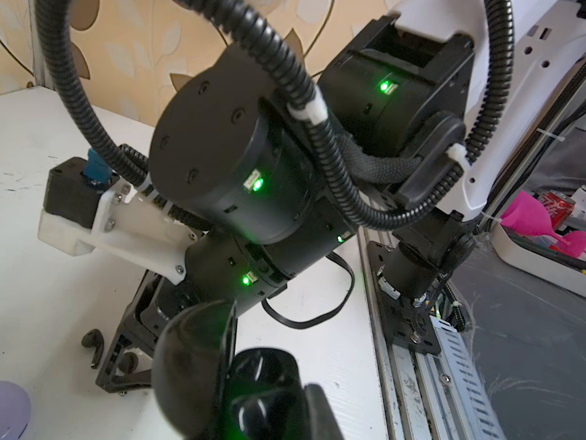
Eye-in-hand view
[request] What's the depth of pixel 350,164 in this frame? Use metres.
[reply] 0.150 m.
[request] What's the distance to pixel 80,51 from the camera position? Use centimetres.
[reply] 66.3 cm.
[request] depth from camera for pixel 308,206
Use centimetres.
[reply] 14.7 cm.
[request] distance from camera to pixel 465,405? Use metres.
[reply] 0.362 m.
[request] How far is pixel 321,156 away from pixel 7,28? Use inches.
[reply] 30.4 in.
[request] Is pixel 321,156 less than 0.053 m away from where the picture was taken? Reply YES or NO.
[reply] NO.
